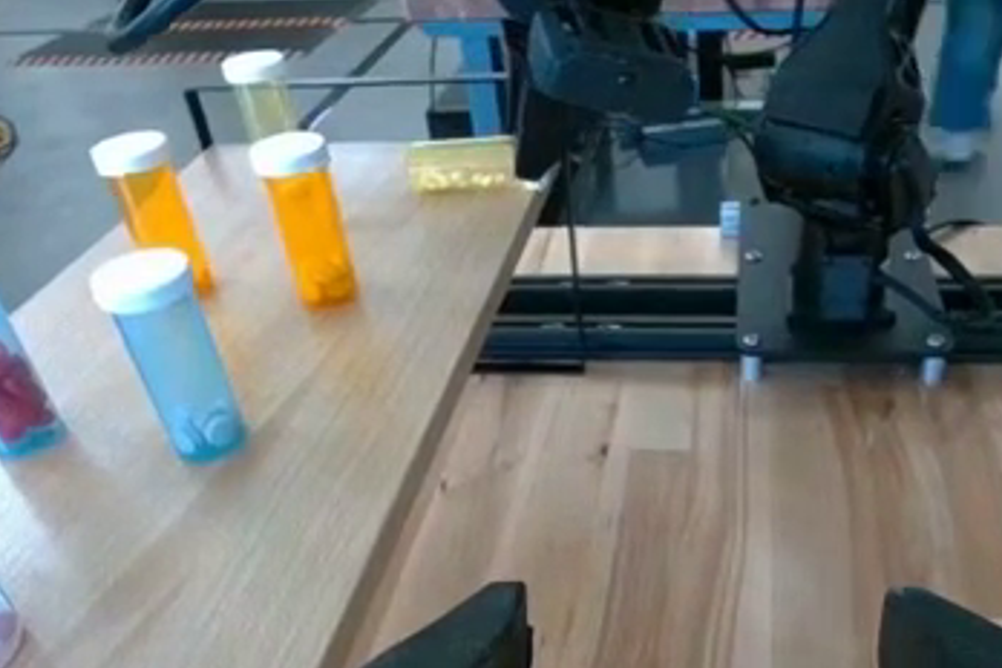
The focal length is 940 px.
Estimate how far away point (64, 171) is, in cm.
307.3
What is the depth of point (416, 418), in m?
0.30
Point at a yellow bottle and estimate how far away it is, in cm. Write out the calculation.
Location: (289, 156)
Endpoints: (284, 133), (321, 305)
Size in pixels = √((321 − 284)² + (305 − 133)²) = 176 px
True size ≈ 6.3 cm
Depth = focal length × true size / size in pixels = 940 × 6.3 / 176 = 33.6 cm
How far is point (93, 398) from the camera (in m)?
0.32
